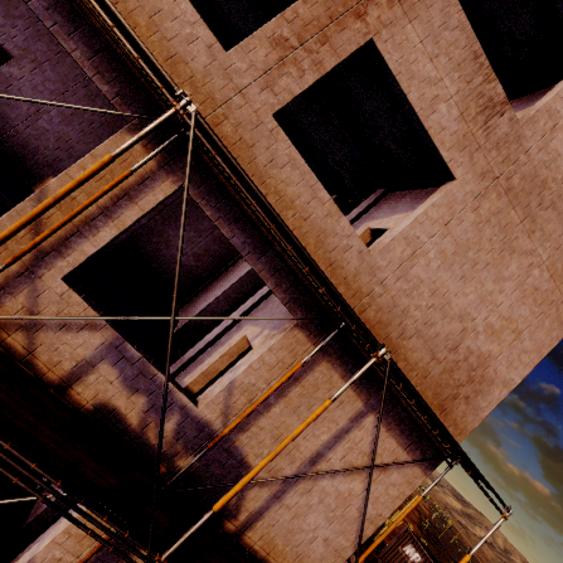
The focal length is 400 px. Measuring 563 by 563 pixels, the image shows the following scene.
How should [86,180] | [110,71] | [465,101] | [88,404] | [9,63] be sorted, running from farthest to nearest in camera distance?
1. [9,63]
2. [465,101]
3. [88,404]
4. [110,71]
5. [86,180]

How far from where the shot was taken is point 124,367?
21.6 feet

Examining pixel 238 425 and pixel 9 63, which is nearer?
pixel 238 425

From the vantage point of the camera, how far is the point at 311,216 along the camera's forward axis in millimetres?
6836

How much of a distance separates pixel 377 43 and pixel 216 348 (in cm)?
755

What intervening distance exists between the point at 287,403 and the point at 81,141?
35.4 feet

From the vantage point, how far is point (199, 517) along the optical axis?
23.7 feet

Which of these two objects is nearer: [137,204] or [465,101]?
[137,204]

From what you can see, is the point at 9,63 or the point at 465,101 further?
the point at 9,63

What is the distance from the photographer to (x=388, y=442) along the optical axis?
787 centimetres

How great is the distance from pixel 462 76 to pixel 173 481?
862 cm

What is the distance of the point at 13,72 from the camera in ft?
41.0

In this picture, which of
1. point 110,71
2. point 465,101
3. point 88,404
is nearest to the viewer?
point 110,71

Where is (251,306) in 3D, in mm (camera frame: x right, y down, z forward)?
(-748, 671, 10821)

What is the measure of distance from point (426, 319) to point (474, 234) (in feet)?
6.29

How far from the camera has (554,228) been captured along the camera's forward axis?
8.00 metres

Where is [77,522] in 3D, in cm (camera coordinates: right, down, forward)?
(-235, 281, 501)

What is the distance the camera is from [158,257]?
18.0m

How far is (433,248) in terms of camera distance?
293 inches

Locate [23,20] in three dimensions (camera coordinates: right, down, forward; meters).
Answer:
(-7.36, -7.52, 12.37)

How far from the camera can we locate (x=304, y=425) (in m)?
5.45

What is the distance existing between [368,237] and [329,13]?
5060mm

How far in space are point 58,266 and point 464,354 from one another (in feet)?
24.2
